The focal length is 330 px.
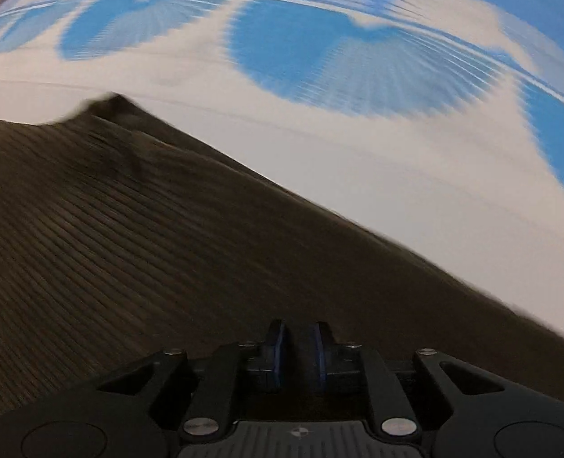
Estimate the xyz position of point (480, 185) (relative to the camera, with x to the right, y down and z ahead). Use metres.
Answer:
(0.137, -0.033, 0.204)

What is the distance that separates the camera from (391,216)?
19.8cm

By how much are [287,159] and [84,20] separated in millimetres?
404

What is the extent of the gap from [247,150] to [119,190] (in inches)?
3.56

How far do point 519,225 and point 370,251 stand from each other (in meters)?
0.13

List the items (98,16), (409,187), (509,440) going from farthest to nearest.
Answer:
1. (98,16)
2. (409,187)
3. (509,440)

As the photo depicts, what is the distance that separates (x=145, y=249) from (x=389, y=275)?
119 mm

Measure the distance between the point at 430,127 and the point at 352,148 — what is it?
2.61 inches

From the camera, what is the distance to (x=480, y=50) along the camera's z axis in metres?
0.27

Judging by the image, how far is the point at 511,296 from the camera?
17.0 cm

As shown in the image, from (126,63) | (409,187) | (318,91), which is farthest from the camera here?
(126,63)

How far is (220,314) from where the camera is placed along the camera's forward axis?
148mm

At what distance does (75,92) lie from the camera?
277 millimetres

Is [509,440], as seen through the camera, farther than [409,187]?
No

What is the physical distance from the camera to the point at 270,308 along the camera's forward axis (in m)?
0.15

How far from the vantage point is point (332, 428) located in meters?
0.06

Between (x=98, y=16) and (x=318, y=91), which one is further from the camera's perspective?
(x=98, y=16)

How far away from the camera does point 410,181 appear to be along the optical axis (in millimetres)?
208

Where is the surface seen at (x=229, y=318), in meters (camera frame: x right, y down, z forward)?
(-0.024, 0.040, 0.147)

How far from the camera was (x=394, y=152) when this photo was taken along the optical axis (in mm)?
218

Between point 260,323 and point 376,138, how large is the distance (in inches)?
6.00

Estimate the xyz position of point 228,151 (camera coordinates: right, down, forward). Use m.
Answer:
(-0.037, -0.054, 0.226)

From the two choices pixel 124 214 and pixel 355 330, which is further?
pixel 124 214
